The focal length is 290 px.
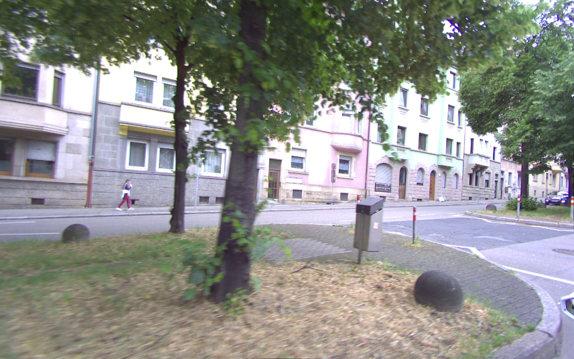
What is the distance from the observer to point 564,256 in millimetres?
6217

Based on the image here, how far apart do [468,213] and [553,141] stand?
4942mm

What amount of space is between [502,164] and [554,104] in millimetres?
28617

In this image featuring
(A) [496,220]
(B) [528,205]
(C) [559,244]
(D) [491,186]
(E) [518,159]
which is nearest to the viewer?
(C) [559,244]

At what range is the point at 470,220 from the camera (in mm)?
11807

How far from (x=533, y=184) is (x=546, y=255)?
5001cm

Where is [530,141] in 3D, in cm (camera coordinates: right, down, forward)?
(1195, -191, 1456)

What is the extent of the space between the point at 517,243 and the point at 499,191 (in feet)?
123

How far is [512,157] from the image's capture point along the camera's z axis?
14.7 meters

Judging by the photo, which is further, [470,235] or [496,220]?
[496,220]

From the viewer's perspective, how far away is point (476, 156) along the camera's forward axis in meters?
31.9

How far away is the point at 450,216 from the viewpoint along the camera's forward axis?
12.9 meters

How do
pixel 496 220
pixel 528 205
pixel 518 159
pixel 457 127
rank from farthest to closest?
1. pixel 457 127
2. pixel 528 205
3. pixel 518 159
4. pixel 496 220

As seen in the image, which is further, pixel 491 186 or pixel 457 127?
pixel 491 186

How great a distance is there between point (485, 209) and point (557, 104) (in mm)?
5697

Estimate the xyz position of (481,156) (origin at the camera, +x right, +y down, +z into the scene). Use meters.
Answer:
(21.30, -2.70, 32.58)

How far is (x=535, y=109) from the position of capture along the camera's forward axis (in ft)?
43.4

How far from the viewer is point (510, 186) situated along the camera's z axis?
39.6 meters

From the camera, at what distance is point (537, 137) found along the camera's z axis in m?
14.3

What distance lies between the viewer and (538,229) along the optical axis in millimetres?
9775

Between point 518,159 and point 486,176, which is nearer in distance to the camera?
point 518,159

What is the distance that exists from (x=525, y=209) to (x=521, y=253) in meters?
10.9

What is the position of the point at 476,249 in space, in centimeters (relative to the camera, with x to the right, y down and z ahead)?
(419, 146, 659)
